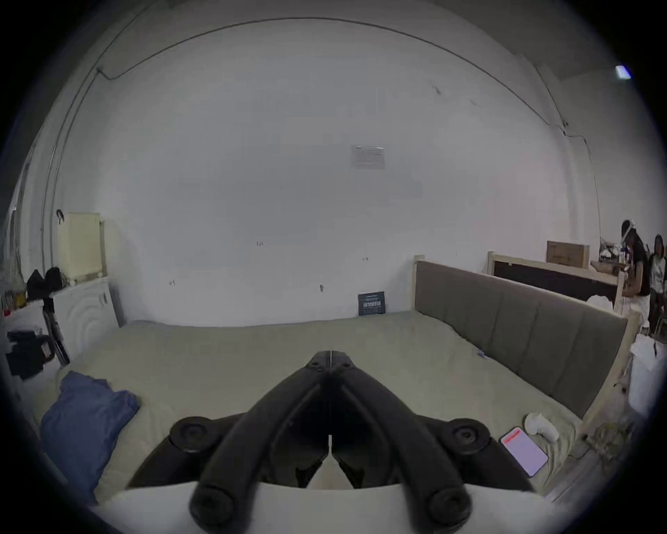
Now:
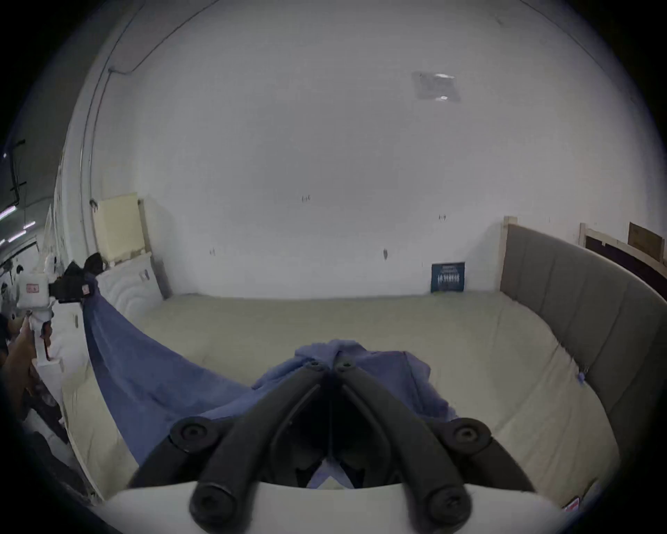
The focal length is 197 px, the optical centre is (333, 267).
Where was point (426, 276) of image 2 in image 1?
[354, 304]
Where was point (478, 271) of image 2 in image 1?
[395, 297]
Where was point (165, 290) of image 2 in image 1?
[120, 317]
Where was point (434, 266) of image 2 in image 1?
[360, 296]
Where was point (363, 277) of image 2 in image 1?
[304, 307]
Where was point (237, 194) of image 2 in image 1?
[200, 232]
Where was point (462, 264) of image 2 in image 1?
[382, 293]
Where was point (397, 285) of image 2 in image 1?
[331, 312]
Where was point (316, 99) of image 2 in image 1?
[275, 160]
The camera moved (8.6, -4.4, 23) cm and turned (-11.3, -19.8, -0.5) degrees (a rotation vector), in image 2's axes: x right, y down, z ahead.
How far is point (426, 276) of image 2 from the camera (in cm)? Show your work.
Same point in image 1: (354, 304)
Lens distortion: too large to triangulate
Depth ≈ 87.7 cm
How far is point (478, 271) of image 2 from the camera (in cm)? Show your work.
Same point in image 1: (395, 297)
Lens distortion: too large to triangulate
Depth ≈ 81.1 cm
